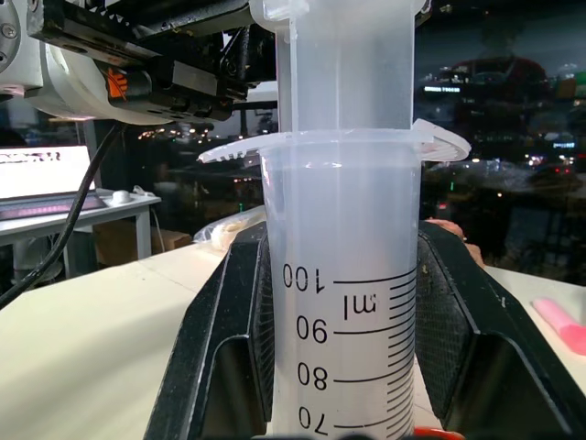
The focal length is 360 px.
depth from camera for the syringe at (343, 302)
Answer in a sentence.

It's 71 mm away.

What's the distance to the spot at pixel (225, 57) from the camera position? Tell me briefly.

Around 136 mm.

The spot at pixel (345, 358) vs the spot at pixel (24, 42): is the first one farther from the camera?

nope

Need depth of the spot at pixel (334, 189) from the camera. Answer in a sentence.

I'd estimate 68 mm.

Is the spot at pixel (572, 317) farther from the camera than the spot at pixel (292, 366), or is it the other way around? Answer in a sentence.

That would be the spot at pixel (572, 317).

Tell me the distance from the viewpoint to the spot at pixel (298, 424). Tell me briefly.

79 mm.

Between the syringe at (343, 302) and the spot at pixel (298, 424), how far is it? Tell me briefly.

Best guess: 31 mm.

